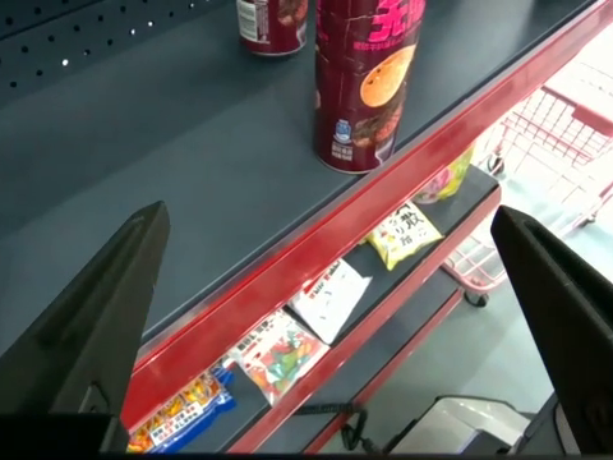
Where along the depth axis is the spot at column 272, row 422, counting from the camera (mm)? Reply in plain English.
The spot at column 272, row 422 is at a depth of 631 millimeters.

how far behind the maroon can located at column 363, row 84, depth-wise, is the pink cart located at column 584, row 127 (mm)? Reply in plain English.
In this image, the pink cart located at column 584, row 127 is behind the maroon can located at column 363, row 84 by roughly 452 millimeters.

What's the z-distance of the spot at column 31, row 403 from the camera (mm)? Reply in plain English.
The distance from the camera to the spot at column 31, row 403 is 65 millimeters.

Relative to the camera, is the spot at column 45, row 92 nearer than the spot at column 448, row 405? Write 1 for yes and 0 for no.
1

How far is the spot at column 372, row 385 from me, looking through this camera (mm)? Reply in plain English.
Seen from the camera, the spot at column 372, row 385 lies at a depth of 1063 millimeters.

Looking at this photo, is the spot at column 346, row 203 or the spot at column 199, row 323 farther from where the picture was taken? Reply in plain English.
Comparing the spot at column 199, row 323 and the spot at column 346, row 203, the more distant object is the spot at column 346, row 203.

